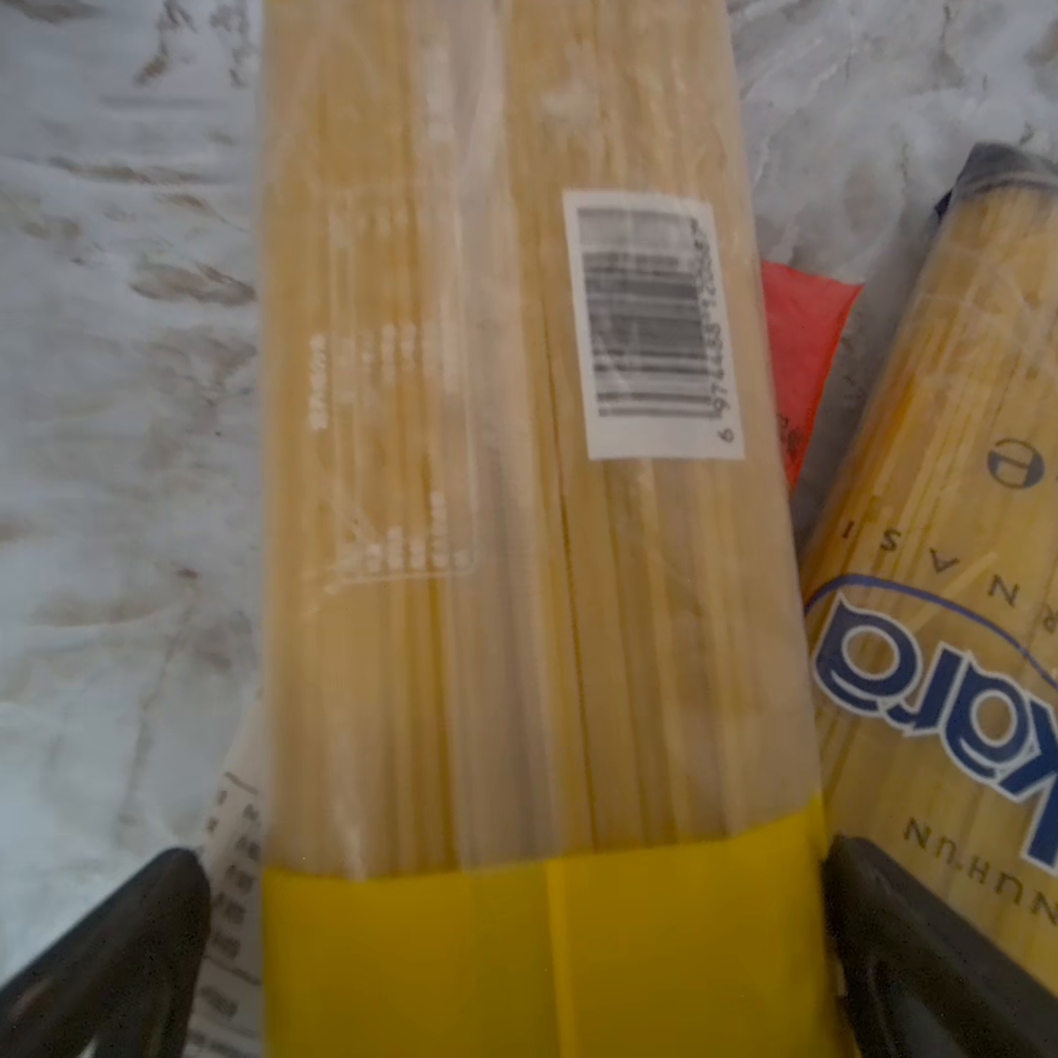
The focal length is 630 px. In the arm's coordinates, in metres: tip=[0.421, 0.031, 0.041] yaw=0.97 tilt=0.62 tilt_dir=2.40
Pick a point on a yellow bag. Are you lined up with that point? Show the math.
Yellow bag: pixel (507, 522)
Going straight down, the gripper lands at: (513, 893)
Error right in the image ≈ -0.002 m
Error up in the image ≈ 0.049 m
Image right, in the arm's axes = (cos(yaw), sin(yaw)) = (cos(0.97), sin(0.97)) = (0.565, 0.825)
Image up, in the arm's axes = (-sin(yaw), cos(yaw)) = (-0.825, 0.565)
Move = error right × image right + error up × image up = -0.002 × (0.565, 0.825) + 0.049 × (-0.825, 0.565) = (-0.042, 0.026) m
New position = tip + move = (0.421, 0.031) + (-0.042, 0.026) = (0.379, 0.057) m
Distance to move = √((-0.042)² + 0.026²) = 0.049 m
Lined up (within 0.02 m)? 0.049 ≥ 0.02, so no
